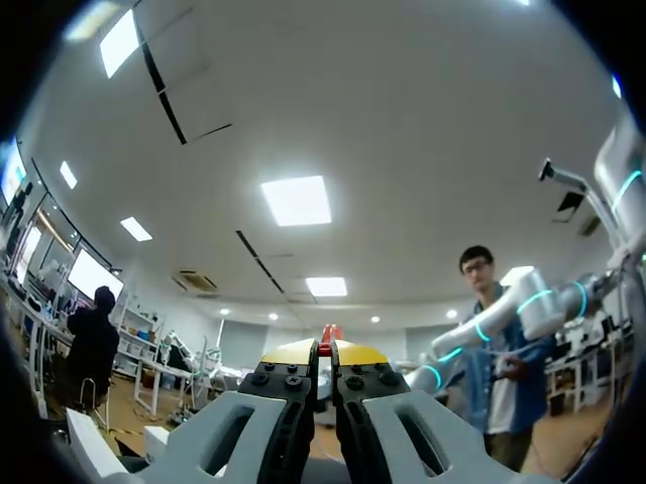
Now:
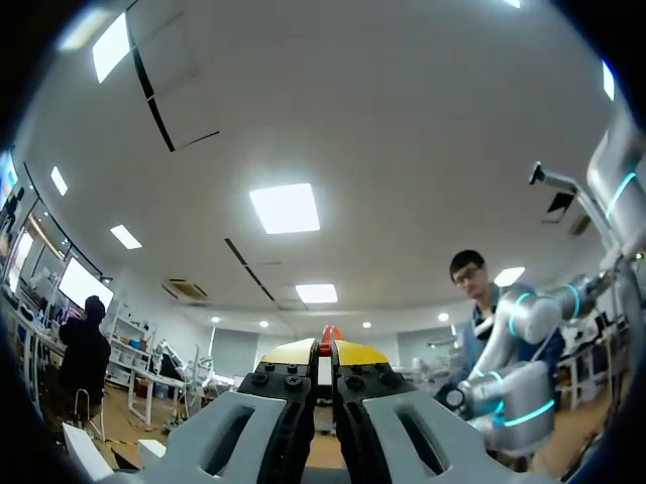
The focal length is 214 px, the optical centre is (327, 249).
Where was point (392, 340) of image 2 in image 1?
[400, 335]
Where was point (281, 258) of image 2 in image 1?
[291, 251]
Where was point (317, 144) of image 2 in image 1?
[329, 137]
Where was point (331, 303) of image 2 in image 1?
[341, 296]
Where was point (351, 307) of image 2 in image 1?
[361, 301]
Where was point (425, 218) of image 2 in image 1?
[436, 213]
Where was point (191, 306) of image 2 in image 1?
[200, 297]
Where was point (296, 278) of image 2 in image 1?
[306, 271]
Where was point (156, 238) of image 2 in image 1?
[167, 230]
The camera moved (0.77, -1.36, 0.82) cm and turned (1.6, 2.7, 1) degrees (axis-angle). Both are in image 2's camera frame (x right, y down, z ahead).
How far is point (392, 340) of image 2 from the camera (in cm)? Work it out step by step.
Same point in image 1: (400, 335)
Lens distortion: too large to triangulate
Estimated depth ≈ 494.9 cm
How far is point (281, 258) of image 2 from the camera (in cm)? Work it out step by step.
Same point in image 1: (291, 251)
Lens distortion: small
With the camera's turn undone = (291, 251) rotated by (-1.6, -2.7, -1) degrees = (281, 258)
Disparity in x = 281 − 281 = 0 px, too small to triangulate
Estimated depth ≈ 271.4 cm
